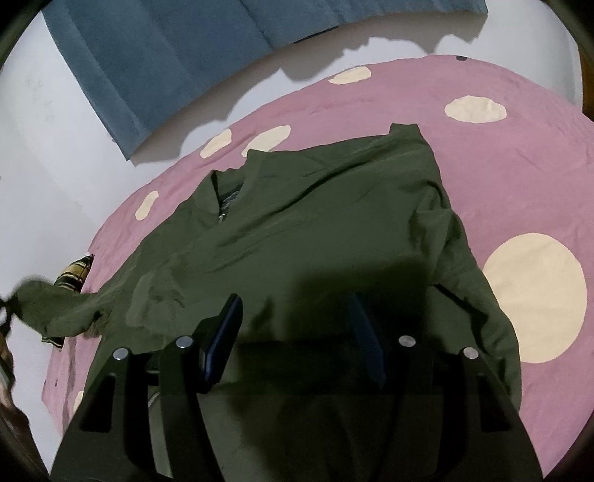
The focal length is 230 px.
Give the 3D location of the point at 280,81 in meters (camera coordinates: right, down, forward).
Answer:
(-0.057, -0.544, 0.639)

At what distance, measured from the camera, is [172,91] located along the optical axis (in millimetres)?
535

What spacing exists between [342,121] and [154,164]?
2.807 feet

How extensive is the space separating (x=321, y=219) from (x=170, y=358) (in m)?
0.156

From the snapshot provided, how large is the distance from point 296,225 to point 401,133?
0.461 feet

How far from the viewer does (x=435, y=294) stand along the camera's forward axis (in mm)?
115

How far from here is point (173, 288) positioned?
24.1cm

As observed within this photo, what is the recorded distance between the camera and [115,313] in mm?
271

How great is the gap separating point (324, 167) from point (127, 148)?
904mm

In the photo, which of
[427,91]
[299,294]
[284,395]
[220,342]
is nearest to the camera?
[220,342]

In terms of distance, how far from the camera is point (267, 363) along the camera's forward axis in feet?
0.465

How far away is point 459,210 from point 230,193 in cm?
30.7

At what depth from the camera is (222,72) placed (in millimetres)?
534

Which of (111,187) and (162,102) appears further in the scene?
(111,187)

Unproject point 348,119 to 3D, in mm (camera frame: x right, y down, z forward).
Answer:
(84, -200, 331)

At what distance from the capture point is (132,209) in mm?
618

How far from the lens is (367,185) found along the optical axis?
186 mm

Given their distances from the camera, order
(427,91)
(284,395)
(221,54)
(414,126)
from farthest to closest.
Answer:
(221,54) > (427,91) > (414,126) > (284,395)

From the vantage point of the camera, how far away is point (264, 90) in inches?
25.99

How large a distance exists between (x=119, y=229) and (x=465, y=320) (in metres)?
0.830

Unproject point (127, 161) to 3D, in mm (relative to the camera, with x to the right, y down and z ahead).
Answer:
(-767, -358, 781)

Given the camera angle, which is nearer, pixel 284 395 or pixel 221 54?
pixel 284 395

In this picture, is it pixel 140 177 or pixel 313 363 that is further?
pixel 140 177
